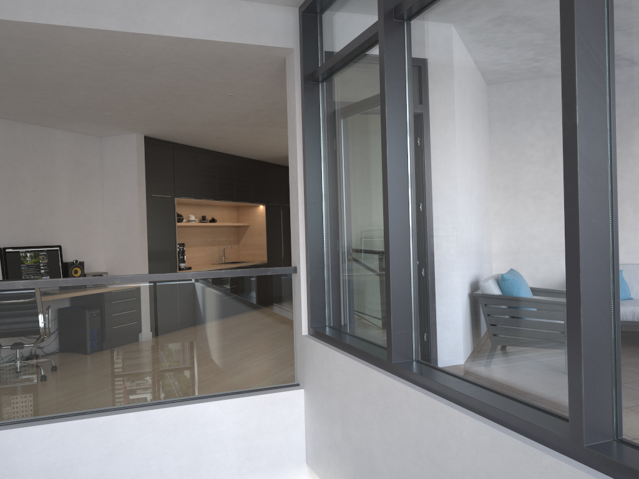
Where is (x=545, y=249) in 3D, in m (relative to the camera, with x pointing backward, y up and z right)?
(-2.03, -0.04, 0.83)

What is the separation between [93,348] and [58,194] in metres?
3.75

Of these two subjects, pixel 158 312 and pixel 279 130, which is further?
pixel 279 130

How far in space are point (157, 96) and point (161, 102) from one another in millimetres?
255

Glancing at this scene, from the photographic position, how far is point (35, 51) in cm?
395

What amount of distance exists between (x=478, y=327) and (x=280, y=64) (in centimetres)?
287

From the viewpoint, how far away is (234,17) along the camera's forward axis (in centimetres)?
388

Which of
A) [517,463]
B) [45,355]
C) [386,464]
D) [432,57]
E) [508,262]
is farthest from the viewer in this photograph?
[45,355]

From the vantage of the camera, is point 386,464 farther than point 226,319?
No

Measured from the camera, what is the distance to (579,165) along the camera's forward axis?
172 cm

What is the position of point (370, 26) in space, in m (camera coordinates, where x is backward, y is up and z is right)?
(-3.12, 1.20, 0.29)

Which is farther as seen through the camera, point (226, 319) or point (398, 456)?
point (226, 319)

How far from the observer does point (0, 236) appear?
604cm

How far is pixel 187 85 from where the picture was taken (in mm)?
4966

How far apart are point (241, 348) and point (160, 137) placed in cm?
444

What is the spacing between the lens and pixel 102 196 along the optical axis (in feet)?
24.2

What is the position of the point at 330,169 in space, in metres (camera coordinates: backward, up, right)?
(-3.91, 0.50, 0.08)

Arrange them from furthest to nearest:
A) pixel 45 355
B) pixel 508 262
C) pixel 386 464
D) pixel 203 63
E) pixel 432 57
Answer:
1. pixel 203 63
2. pixel 45 355
3. pixel 386 464
4. pixel 432 57
5. pixel 508 262

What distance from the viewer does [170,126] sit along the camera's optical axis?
6.82 meters

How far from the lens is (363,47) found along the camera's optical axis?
3.31 meters

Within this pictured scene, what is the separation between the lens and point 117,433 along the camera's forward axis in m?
3.61

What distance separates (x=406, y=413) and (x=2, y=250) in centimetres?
511

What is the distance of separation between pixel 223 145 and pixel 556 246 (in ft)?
22.7
